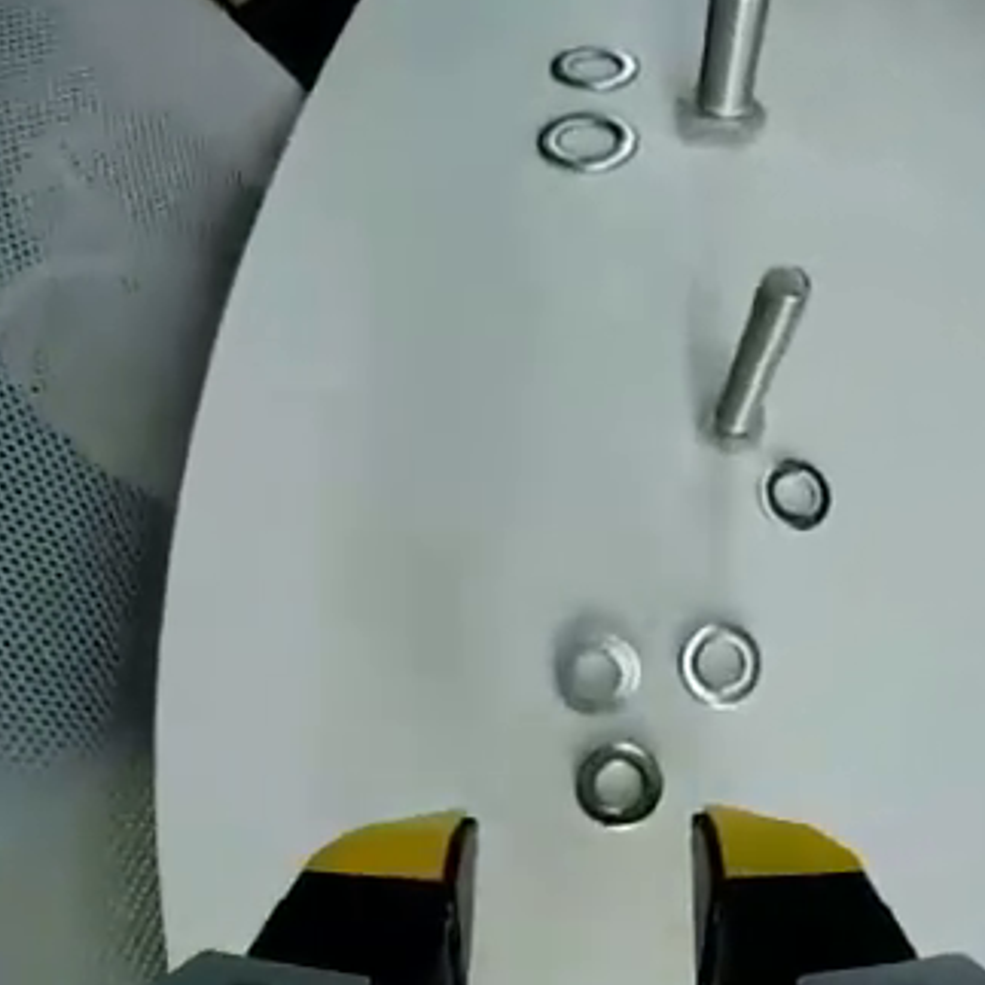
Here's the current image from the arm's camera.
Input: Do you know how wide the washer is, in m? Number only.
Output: 0.019
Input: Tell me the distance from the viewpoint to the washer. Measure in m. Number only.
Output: 0.138
